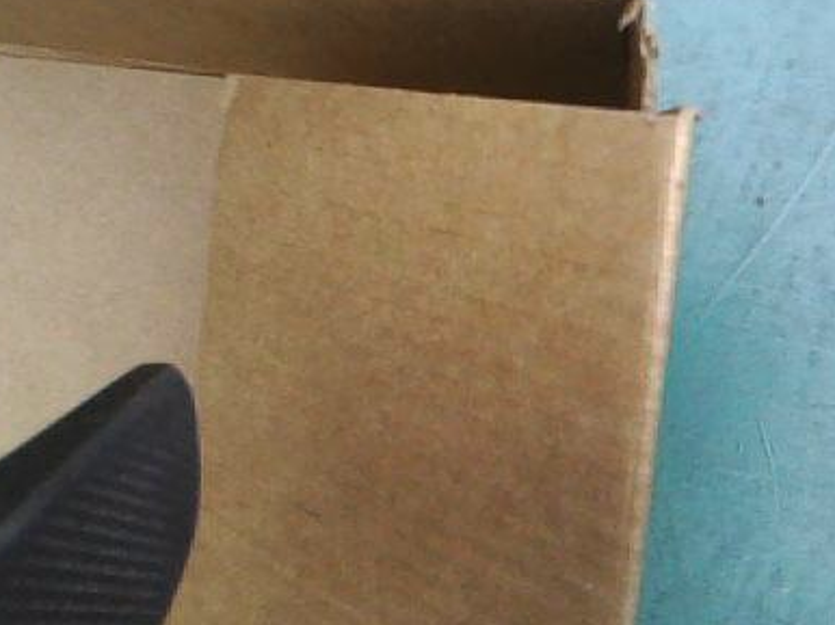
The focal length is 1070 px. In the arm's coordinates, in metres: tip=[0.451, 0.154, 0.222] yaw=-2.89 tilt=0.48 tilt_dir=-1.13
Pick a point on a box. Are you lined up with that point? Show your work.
Box: pixel (349, 180)
Spot straight below the gripper: (551, 420)
Gap right in the picture ≈ -0.035 m
Gap up in the picture ≈ 0.034 m
Picture right, in the arm's axes = (cos(yaw), sin(yaw)) = (cos(-2.89), sin(-2.89)) = (-0.969, -0.249)
Picture up, in the arm's axes = (-sin(yaw), cos(yaw)) = (0.249, -0.969)
Move = gap right × picture right + gap up × picture up = -0.035 × (-0.969, -0.249) + 0.034 × (0.249, -0.969) = (0.042, -0.024) m
Target = tip + move = (0.451, 0.154) + (0.042, -0.024) = (0.493, 0.130) m
Length of the move = √(0.042² + (-0.024)²) = 0.048 m
Lined up (within 0.02 m)? 0.048 ≥ 0.02, so no
